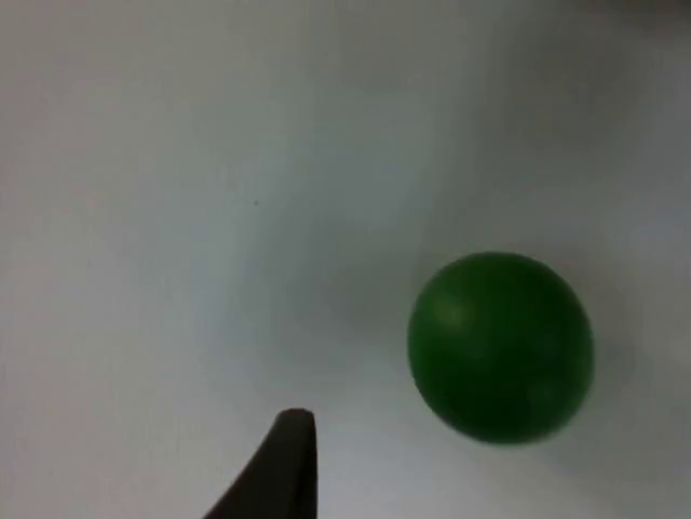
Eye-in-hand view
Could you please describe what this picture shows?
A dark green ball sits on a pale, softly shadowed surface, with a dark pointed shape, likely a gripper finger, at the bottom edge.

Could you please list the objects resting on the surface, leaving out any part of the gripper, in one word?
Ball

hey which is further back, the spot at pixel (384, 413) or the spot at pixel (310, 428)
spot at pixel (384, 413)

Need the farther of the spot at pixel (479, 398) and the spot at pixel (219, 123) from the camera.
spot at pixel (219, 123)

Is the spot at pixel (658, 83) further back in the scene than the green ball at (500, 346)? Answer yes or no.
Yes.

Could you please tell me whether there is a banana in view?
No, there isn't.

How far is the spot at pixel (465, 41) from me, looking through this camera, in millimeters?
183

